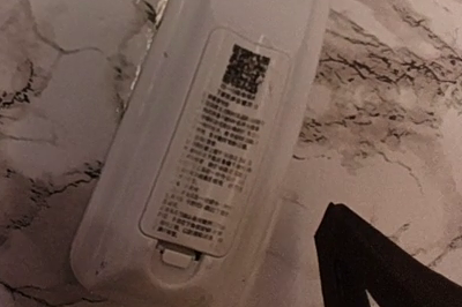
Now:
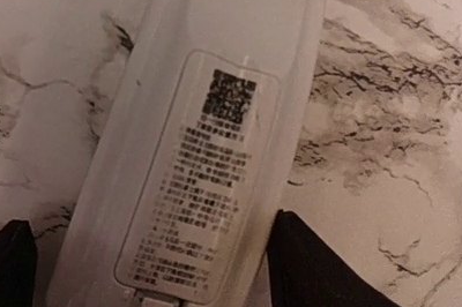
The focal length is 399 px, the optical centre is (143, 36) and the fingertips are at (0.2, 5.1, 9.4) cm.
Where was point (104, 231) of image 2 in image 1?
[132, 185]
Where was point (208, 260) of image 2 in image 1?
[223, 215]
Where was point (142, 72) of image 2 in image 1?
[169, 44]
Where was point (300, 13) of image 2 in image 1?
[310, 0]
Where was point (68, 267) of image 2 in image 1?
[96, 218]
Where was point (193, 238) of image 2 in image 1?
[211, 194]
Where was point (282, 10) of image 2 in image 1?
out of view
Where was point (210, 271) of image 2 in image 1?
[225, 226]
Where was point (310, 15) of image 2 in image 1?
[318, 2]
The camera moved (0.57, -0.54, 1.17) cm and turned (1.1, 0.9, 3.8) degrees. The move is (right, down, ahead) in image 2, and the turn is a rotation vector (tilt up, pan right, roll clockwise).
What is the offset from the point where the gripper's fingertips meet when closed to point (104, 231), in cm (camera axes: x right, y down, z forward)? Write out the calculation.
Match in image 1: (132, 185)
Lens distortion: too large to triangulate
Estimated depth ≈ 8.1 cm
Right of the camera ≈ -0.9 cm
Down from the camera ≈ 4.3 cm
Offset = (right, down, depth) - fingertips = (-0.9, 4.3, 8.1) - (0.2, 5.1, 9.4) = (-1.1, -0.8, -1.3) cm
Between the fingers? maybe
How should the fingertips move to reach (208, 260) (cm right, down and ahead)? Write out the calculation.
Match in image 1: (223, 215)
Lens distortion: too large to triangulate
Estimated depth ≈ 7.9 cm
Right of the camera ≈ 1.4 cm
Down from the camera ≈ 5.0 cm
Offset = (right, down, depth) - fingertips = (1.4, 5.0, 7.9) - (0.2, 5.1, 9.4) = (1.2, -0.1, -1.5) cm
Between the fingers? yes
